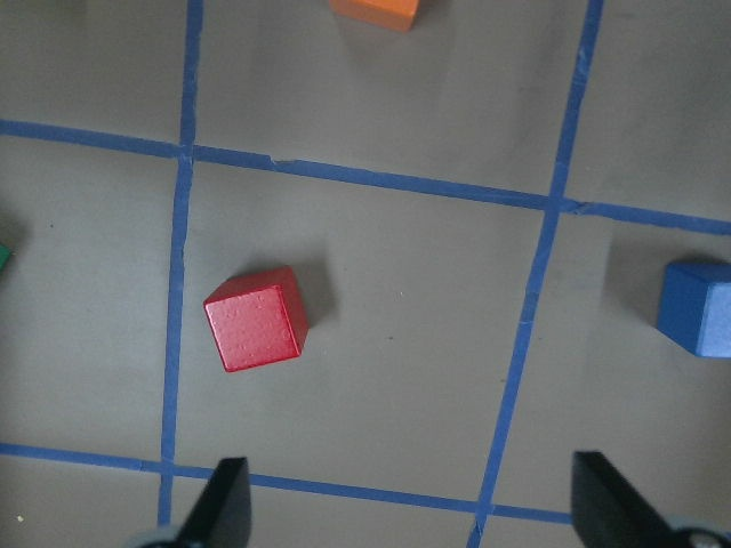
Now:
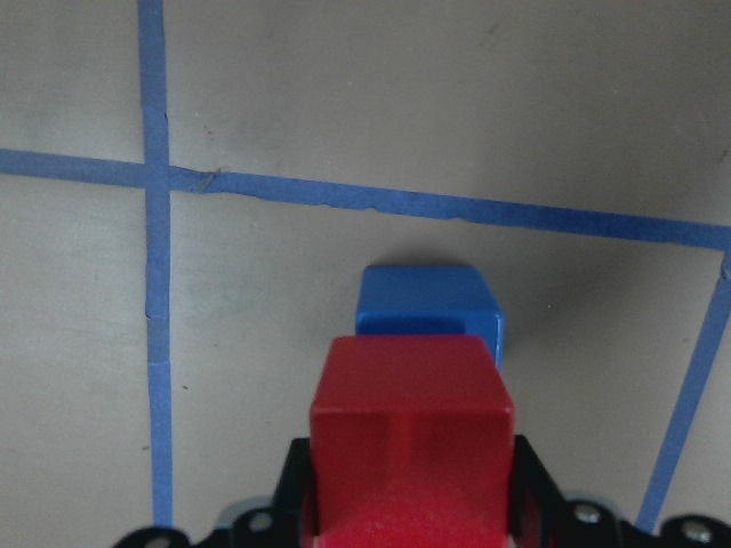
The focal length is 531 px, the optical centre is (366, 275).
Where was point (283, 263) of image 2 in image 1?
[619, 259]
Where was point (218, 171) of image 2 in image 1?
[591, 202]
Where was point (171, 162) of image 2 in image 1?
[564, 196]
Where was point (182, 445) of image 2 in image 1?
[526, 380]
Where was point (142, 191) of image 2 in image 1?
[543, 213]
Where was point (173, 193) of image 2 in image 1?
[560, 214]
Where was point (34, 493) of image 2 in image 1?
[416, 415]
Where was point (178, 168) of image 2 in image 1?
[567, 199]
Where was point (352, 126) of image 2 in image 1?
[675, 178]
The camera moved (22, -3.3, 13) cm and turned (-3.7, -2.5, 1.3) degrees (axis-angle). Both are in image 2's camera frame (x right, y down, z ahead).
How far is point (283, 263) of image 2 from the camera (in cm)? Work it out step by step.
Same point in image 1: (619, 259)
Lens distortion: small
Corrected for the turn = (619, 259) rotated by (3.7, 2.5, -1.3) degrees = (648, 218)
Parallax in x = 648 − 283 = 365 px
Pixels from centre = 648 − 366 = 282 px
Depth = (focal length × move right − pixels from centre × move ahead) ÷ parallax = (531 × 22 − 282 × 13) ÷ 365 = (11682 − 3666) ÷ 365 = 8016 ÷ 365 = 22.0 cm
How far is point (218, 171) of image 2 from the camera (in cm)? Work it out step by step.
Same point in image 1: (591, 202)
Lens distortion: small
Corrected for the turn = (591, 202) rotated by (3.7, 2.5, -1.3) degrees = (619, 159)
Parallax in x = 619 − 218 = 401 px
Pixels from centre = 619 − 366 = 253 px
Depth = (focal length × move right − pixels from centre × move ahead) ÷ parallax = (531 × 22 − 253 × 13) ÷ 401 = (11682 − 3289) ÷ 401 = 8393 ÷ 401 = 20.9 cm
